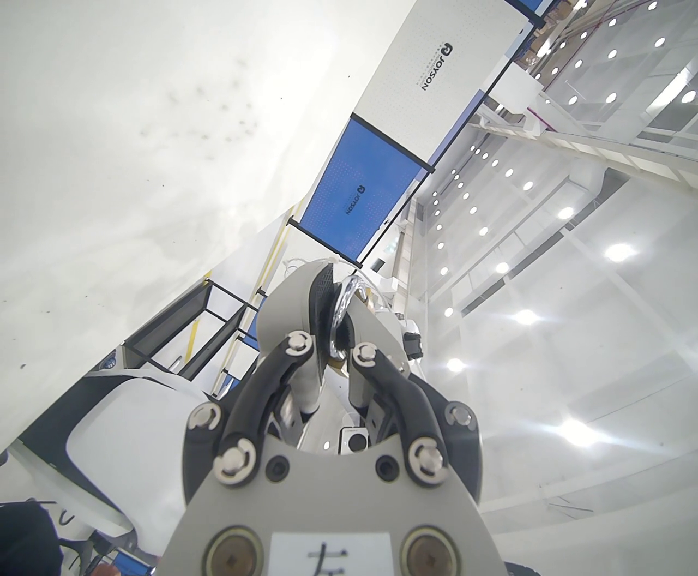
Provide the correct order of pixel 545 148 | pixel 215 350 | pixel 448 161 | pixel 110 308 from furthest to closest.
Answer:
pixel 448 161
pixel 545 148
pixel 215 350
pixel 110 308

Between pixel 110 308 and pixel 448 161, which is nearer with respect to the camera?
pixel 110 308

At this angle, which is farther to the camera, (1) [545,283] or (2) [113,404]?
(1) [545,283]

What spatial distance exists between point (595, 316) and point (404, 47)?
8439 mm

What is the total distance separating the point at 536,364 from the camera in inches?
294.22

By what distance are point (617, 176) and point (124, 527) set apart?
1242.1 cm

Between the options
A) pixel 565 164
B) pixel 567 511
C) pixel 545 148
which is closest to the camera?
pixel 567 511

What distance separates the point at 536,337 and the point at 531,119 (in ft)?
27.433

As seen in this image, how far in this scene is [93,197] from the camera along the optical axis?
0.438 ft

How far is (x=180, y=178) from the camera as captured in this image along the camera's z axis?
7.47 inches

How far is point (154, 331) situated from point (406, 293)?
36.820 feet

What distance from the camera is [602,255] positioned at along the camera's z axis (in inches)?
288.94

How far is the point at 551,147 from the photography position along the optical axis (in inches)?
388.38

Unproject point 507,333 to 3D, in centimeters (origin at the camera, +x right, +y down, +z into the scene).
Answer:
(574.2, 148.4, 871.5)

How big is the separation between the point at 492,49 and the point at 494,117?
1222.0 centimetres

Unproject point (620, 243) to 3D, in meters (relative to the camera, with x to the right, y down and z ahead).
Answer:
(8.163, -1.344, 6.981)

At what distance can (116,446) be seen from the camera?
14.53 inches

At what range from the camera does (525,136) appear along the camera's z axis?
10358 mm

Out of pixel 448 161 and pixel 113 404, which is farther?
pixel 448 161

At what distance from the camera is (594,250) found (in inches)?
299.06

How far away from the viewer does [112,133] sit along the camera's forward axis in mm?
120

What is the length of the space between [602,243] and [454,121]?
27.978 ft

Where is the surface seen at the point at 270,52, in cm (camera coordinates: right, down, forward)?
(-5.1, -17.6, 18.5)
